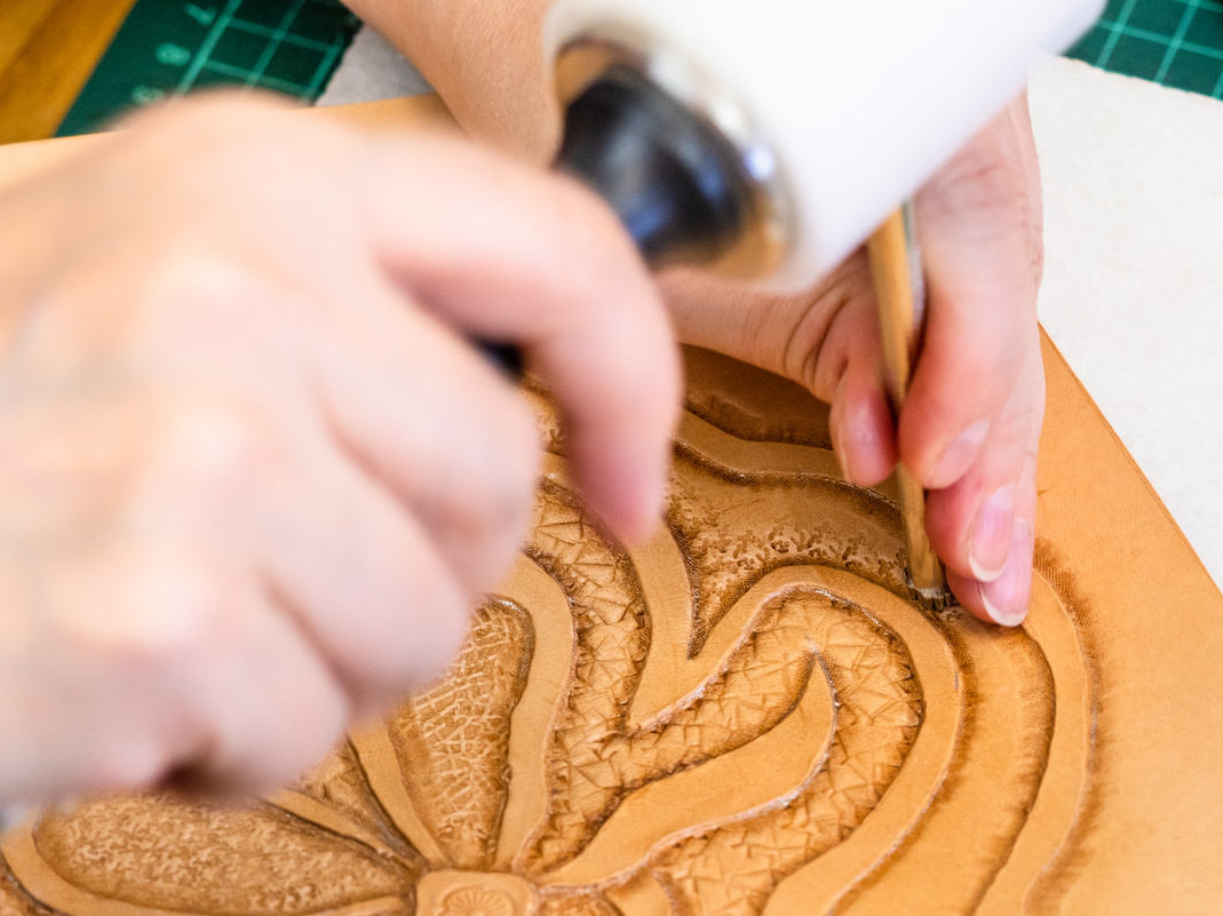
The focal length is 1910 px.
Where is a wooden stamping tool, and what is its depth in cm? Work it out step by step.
Pixel: (898, 376)
Endpoints: (894, 214), (929, 606)
Apparent size = sqrt((929 - 894)^2 + (606 - 214)^2) = 394 px
Real size: about 6.4 cm
Depth = focal length * real size / apparent size = 1910 * 6.4 / 394 = 31.0 cm
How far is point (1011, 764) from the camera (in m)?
0.311
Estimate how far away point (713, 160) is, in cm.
23.2
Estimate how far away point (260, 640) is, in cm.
20.7
